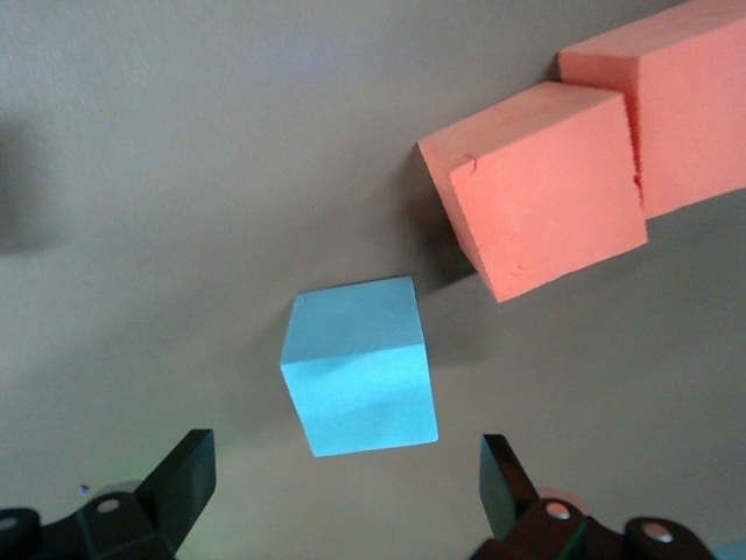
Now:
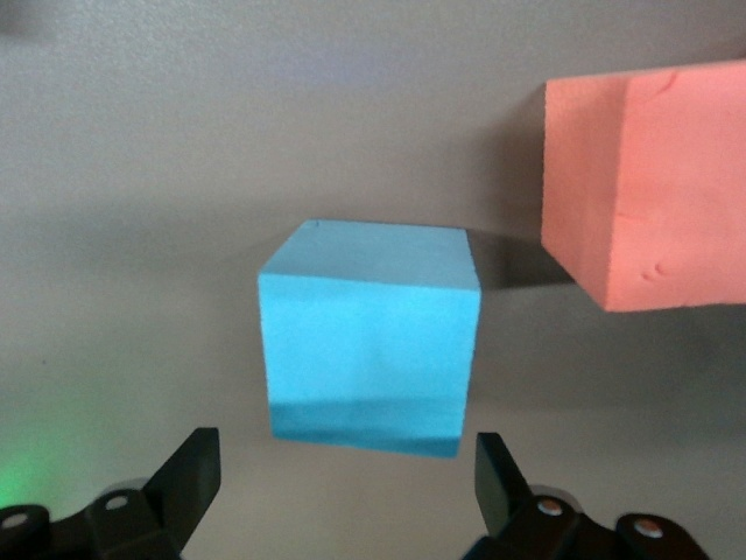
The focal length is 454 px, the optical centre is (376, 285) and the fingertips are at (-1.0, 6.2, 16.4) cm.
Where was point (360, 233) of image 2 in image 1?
[336, 302]
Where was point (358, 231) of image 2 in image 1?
[333, 296]
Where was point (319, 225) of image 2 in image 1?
[307, 300]
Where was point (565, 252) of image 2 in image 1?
[472, 260]
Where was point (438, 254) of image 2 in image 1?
[394, 311]
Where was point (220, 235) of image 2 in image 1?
[239, 328]
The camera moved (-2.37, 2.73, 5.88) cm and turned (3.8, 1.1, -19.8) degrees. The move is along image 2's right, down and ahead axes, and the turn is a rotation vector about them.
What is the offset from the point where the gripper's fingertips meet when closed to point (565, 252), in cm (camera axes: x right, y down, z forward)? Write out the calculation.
Match in image 1: (472, 260)
Lens distortion: small
With the camera's turn undone = (472, 260) rotated by (-3.8, -1.1, 19.8) degrees = (461, 322)
Disparity in x = 461 - 565 = -104 px
Pixels from centre = 461 - 376 = 85 px
Depth = (focal length × move right - pixels from centre × move ahead) / disparity = (454 × (-2.37) - 85 × 5.88) / (-104) = (-1075.98 - 499.8) / (-104) = -1575.78 / (-104) = 15.2 cm
Right of the camera = (x - centre x) × depth / focal length = (565 - 376) × 15.2 / 454 = 6.3 cm
Down from the camera = (y - centre y) × depth / focal length = (252 - 285) × 15.2 / 454 = -1.1 cm
From the fingertips = (right, down, depth) - fingertips = (6.3, -1.1, 15.2) - (-1.0, 6.2, 16.4) = (7.3, -7.3, -1.2) cm
Between the fingers? no
